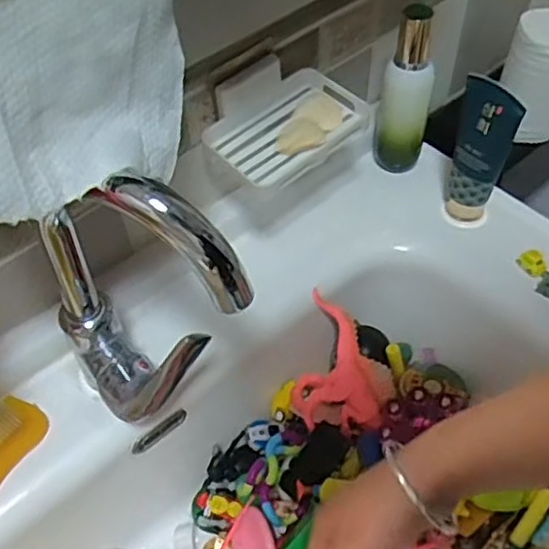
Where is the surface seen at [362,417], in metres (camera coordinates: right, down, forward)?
(0.079, 0.128, 0.589)

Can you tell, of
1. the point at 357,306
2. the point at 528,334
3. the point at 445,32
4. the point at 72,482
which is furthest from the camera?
the point at 445,32

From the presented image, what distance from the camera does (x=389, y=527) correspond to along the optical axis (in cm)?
38.8

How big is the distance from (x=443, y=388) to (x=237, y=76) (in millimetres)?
327

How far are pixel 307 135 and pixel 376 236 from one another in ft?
0.467

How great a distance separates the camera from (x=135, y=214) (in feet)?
1.091

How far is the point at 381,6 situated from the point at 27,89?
0.429m

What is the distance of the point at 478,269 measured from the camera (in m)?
0.615

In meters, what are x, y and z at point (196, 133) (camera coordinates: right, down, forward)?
(-0.066, -0.119, 0.557)

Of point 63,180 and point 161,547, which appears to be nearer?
point 63,180

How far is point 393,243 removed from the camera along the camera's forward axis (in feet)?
2.085

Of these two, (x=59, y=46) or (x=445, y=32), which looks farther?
(x=445, y=32)

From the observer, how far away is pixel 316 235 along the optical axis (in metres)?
0.646

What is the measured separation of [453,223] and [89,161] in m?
0.407

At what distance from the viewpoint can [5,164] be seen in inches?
11.84

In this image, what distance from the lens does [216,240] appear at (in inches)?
13.51

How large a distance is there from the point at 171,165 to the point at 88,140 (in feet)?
0.190

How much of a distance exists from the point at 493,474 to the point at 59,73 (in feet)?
1.030

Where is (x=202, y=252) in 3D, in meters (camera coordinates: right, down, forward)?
(-0.037, -0.011, 0.339)

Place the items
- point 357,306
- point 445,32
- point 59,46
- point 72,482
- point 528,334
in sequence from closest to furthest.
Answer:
point 59,46, point 72,482, point 528,334, point 357,306, point 445,32

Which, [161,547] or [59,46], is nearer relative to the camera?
[59,46]

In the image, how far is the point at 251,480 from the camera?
0.552 meters

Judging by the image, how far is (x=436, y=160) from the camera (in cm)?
69.6
